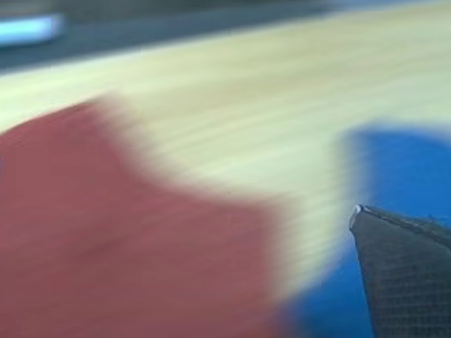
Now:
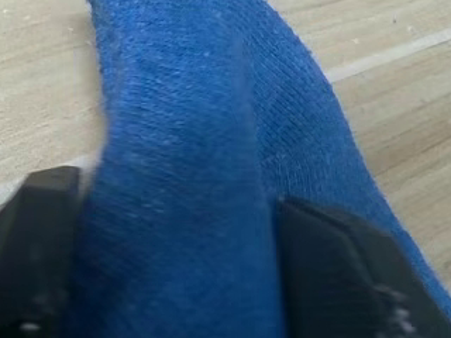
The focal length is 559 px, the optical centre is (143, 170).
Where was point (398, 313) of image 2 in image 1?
on the gripper
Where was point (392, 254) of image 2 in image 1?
on the gripper
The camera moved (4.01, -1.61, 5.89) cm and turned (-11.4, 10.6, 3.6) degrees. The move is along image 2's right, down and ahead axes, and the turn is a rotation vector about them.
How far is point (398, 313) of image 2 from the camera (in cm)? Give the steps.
Same point in image 1: it moves with the camera, so can't triangulate
Estimated depth ≈ 6.7 cm
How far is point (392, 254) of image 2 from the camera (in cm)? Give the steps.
Same point in image 1: it moves with the camera, so can't triangulate
Estimated depth ≈ 7.6 cm
